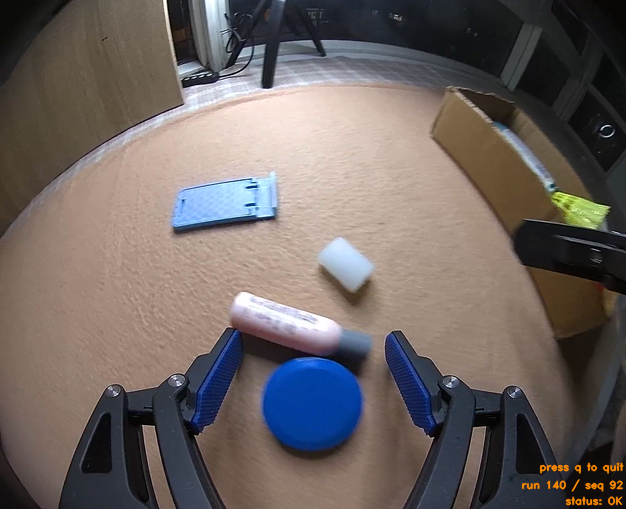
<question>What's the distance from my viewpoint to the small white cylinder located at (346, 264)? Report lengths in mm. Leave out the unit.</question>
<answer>135</answer>
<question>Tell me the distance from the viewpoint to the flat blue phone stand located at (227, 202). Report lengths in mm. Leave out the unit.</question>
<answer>160</answer>
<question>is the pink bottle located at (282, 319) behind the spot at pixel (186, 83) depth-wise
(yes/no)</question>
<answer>No.</answer>
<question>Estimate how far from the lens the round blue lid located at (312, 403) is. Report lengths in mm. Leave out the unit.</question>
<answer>101</answer>
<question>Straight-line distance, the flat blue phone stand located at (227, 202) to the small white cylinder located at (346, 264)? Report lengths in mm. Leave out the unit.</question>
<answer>95</answer>
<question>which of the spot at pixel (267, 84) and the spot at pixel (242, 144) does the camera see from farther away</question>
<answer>spot at pixel (267, 84)</answer>
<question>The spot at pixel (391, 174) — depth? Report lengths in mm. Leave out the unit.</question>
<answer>185</answer>
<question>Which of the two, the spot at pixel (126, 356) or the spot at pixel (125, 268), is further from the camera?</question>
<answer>spot at pixel (125, 268)</answer>
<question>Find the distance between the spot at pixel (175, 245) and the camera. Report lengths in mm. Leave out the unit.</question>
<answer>149</answer>
